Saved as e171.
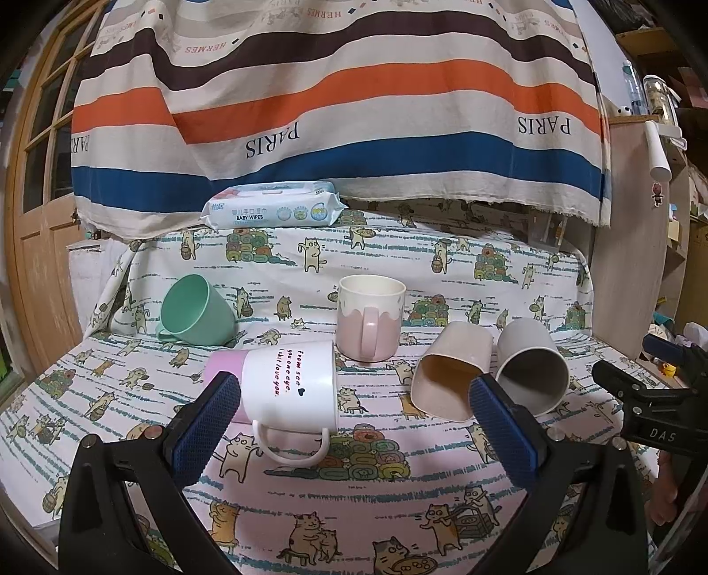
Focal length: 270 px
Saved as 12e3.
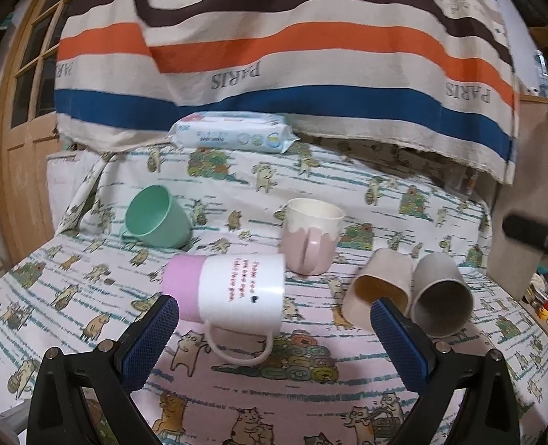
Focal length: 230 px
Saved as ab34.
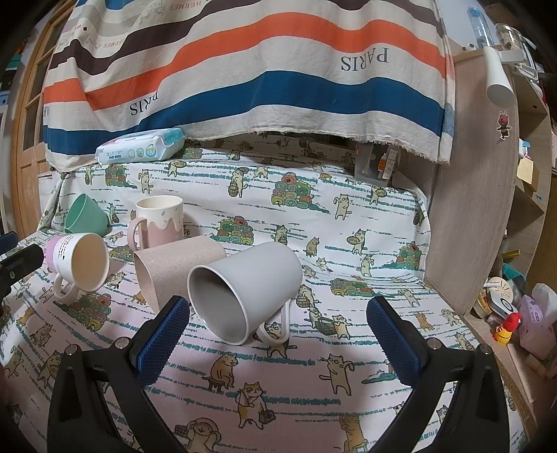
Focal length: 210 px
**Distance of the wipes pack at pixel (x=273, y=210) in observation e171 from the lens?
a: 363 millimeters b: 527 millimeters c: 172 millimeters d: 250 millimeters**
a

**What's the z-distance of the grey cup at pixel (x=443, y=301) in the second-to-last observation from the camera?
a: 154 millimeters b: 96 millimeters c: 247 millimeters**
c

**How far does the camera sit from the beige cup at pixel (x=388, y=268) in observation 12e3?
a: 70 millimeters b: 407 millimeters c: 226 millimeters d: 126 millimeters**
c

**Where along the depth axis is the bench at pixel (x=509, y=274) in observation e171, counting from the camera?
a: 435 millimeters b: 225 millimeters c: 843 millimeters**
a

